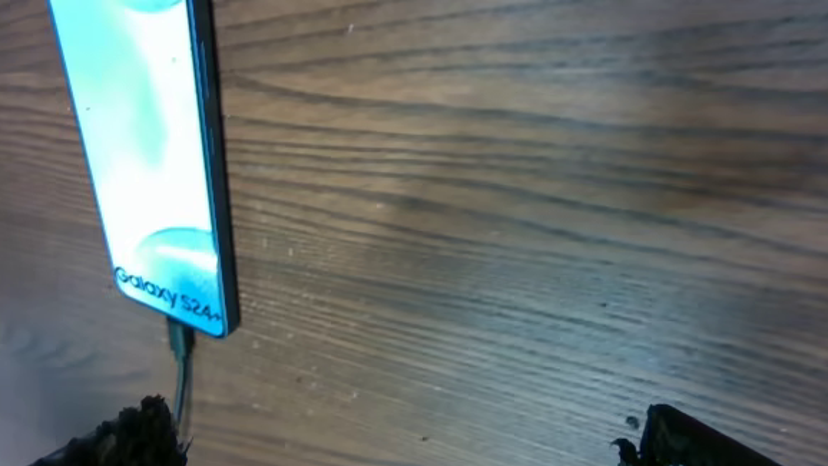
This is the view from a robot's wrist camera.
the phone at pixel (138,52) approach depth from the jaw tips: 0.11 m
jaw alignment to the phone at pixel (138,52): 0.10 m left; 0.07 m up
